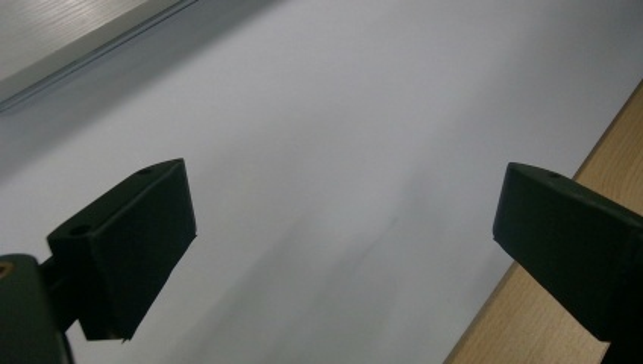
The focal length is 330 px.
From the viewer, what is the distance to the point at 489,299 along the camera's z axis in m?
0.126

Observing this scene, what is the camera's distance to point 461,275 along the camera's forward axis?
0.128 meters

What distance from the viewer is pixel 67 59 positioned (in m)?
0.181

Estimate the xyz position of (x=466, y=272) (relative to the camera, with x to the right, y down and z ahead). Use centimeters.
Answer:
(5.7, 3.5, 12.8)

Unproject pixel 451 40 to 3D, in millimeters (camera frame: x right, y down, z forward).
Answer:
(77, -85, 196)

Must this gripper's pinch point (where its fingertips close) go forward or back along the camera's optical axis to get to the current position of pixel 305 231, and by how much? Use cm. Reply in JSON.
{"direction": "forward", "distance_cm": 2.7}

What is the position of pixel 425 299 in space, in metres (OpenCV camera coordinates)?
(0.039, 0.044, 0.124)

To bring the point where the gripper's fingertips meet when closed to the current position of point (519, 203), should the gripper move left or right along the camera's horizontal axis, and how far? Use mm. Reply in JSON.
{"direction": "right", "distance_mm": 41}

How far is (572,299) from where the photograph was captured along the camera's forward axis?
69 millimetres

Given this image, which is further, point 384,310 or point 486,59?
point 486,59

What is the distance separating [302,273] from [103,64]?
0.172 meters

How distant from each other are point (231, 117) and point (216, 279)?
8.3 cm

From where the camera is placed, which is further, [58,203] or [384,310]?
[58,203]

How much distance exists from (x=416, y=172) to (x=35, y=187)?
0.177 metres

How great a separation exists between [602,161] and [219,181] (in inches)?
7.59

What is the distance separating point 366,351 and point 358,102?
11.7 cm

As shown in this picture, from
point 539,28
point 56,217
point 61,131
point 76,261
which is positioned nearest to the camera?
point 76,261

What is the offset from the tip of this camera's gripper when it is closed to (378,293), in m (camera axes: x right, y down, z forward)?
(0.012, 0.040, 0.014)

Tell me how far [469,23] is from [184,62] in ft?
0.574

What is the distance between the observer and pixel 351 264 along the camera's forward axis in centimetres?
13.1

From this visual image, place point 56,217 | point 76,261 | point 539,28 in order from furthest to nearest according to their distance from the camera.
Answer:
point 539,28
point 56,217
point 76,261

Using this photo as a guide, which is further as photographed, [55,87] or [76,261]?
[55,87]

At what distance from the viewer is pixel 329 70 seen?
0.185 m

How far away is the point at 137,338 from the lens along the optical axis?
0.392ft

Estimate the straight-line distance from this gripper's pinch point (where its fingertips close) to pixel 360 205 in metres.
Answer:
0.034

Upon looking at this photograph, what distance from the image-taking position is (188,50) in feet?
0.645

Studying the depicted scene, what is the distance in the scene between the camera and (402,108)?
17.1 cm
